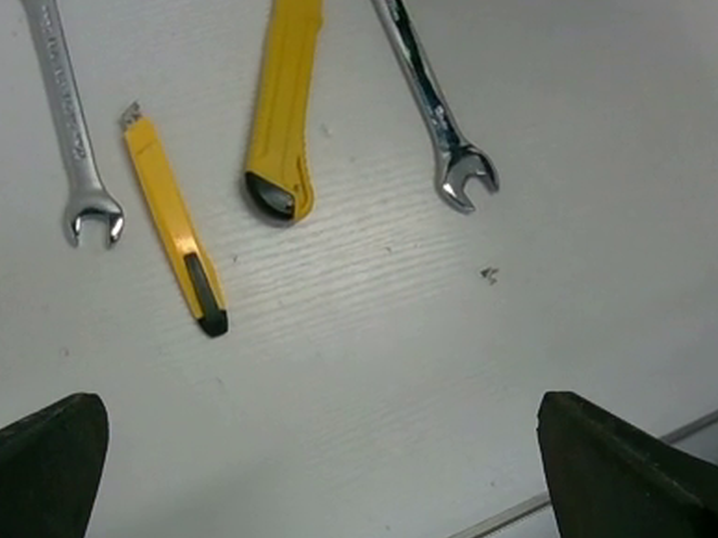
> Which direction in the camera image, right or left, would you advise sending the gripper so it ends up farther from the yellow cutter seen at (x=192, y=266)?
Right.
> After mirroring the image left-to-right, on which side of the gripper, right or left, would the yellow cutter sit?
Right.
